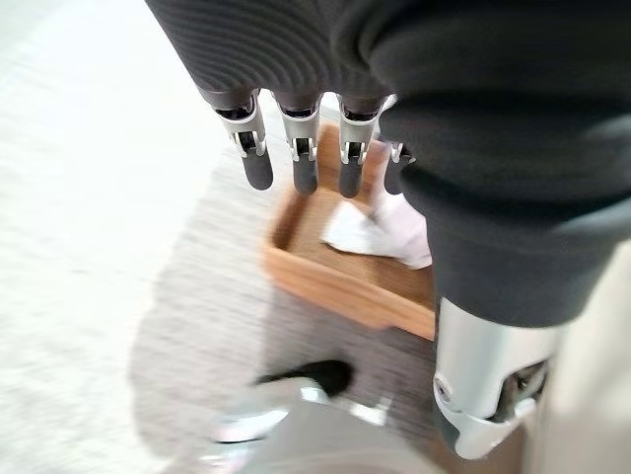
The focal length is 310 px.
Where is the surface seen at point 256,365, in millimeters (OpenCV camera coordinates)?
(-130, 215, 613)

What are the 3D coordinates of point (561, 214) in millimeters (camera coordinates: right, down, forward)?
(41, -7, 54)

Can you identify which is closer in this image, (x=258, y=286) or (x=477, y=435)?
(x=477, y=435)

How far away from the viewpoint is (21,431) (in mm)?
516

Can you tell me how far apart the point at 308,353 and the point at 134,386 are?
1.049ft

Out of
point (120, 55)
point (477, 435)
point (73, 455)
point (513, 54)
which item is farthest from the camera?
point (120, 55)

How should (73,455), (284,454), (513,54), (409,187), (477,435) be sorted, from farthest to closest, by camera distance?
(73,455)
(284,454)
(477,435)
(409,187)
(513,54)

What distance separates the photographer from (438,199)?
65mm

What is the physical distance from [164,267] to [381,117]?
0.684 metres

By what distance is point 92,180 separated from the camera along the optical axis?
711 mm

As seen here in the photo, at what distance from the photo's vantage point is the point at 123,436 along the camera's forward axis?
53.8 centimetres

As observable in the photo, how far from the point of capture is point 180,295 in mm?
640

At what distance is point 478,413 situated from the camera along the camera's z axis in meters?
0.094

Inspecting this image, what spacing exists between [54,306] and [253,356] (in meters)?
0.389

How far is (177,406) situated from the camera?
1.864 ft

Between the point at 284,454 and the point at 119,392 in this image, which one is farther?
the point at 119,392

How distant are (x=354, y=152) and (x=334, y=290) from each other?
1.242ft

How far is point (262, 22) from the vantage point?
0.062 meters

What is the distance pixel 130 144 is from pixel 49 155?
170mm

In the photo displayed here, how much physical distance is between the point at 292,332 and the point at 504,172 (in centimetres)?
62.4

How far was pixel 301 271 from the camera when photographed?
469mm

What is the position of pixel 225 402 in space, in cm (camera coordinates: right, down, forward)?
(-18.1, 27.1, 58.2)

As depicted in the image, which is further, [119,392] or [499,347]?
[119,392]
